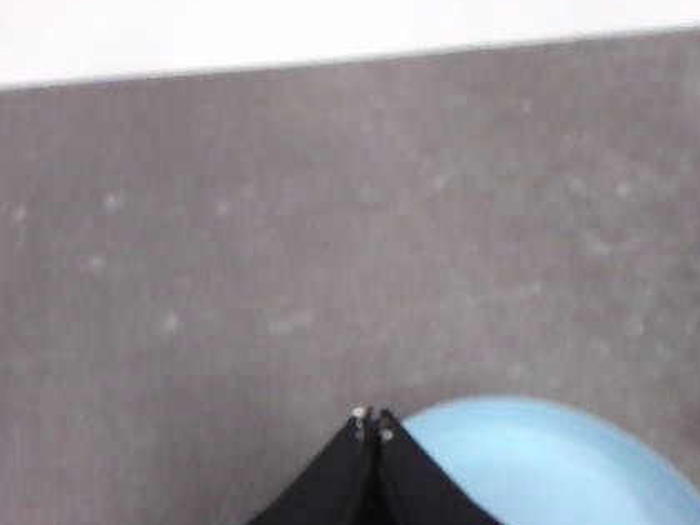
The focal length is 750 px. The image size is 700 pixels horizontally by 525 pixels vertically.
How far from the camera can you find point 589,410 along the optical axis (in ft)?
1.50

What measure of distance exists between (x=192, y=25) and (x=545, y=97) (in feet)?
1.15

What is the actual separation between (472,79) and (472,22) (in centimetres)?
6.7

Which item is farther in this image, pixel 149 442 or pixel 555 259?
pixel 555 259

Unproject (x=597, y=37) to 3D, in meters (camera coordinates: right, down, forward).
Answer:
(0.286, -0.260, 0.878)

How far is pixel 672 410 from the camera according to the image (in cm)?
46.1

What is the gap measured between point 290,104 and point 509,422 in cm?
40.8

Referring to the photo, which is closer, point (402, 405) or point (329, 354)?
point (402, 405)

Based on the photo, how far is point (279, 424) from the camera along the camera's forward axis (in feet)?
1.43

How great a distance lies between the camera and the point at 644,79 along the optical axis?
2.655ft

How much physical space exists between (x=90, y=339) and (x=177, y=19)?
357mm

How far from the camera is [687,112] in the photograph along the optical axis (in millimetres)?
758

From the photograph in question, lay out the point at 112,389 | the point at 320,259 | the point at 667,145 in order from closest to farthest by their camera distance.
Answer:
1. the point at 112,389
2. the point at 320,259
3. the point at 667,145

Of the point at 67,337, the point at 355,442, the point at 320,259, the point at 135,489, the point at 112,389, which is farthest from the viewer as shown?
the point at 320,259

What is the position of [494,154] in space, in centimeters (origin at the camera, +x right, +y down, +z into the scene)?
(13.0, -9.7, 67.9)

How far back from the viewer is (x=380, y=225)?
587mm

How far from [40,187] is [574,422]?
0.43 metres

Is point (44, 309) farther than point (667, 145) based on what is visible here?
No

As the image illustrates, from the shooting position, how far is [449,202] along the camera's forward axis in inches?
24.31

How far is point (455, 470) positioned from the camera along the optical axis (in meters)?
0.41

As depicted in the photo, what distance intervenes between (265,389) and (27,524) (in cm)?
14.3

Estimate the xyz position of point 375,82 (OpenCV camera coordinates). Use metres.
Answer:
(0.026, -0.181, 0.767)

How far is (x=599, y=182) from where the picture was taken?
65.3 cm
